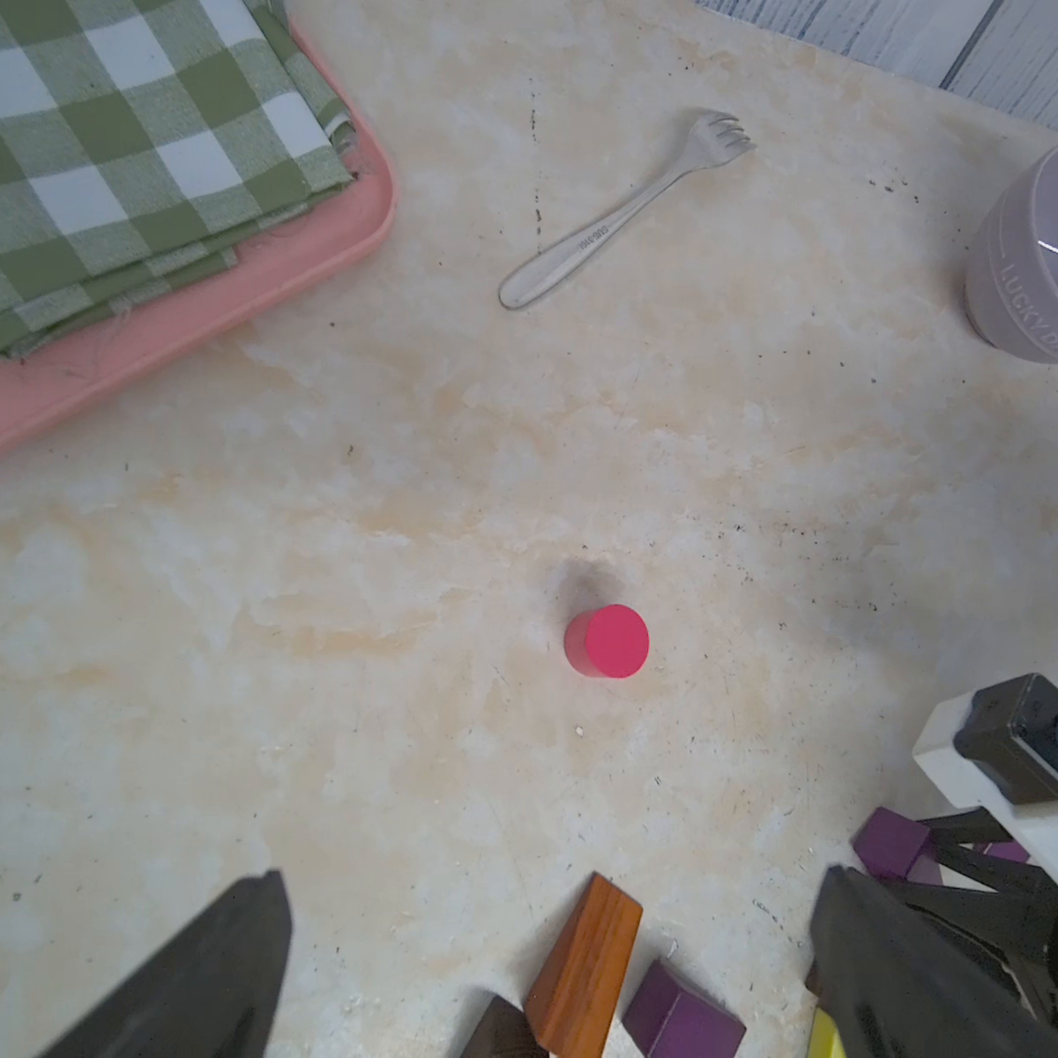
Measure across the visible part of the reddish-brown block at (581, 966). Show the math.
Physical size: about 3.3 cm
Edge pixels: (548, 957), (623, 979)
Size in pixels = sqrt((623 - 548)^2 + (979 - 957)^2) = 78 px
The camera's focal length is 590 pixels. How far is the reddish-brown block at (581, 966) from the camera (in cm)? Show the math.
Distance = focal length * physical size / size in pixels = 590 * 3.3 / 78 = 25.0 cm
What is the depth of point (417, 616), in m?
0.263
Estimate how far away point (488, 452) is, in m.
0.282
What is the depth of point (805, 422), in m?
0.335
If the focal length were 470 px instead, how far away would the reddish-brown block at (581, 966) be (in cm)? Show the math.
Distance = focal length * physical size / size in pixels = 470 * 3.3 / 78 = 19.9 cm
